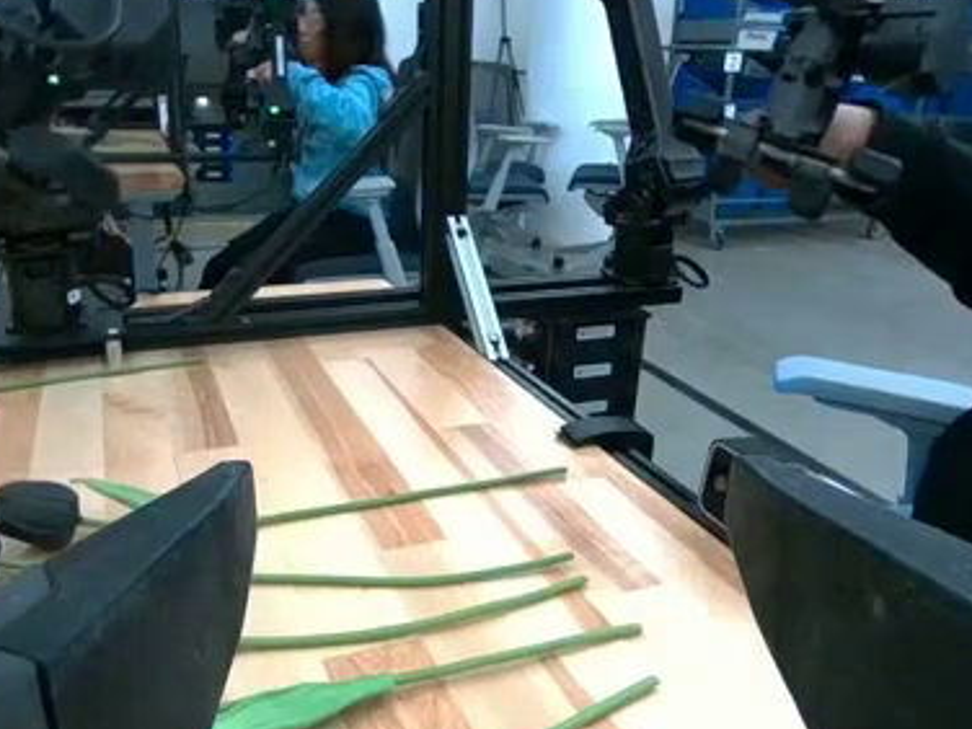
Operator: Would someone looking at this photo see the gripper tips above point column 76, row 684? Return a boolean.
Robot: true
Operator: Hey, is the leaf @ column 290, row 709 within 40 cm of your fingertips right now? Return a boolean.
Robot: true
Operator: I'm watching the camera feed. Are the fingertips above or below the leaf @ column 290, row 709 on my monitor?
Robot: above
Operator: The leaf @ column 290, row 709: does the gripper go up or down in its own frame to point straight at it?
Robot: down
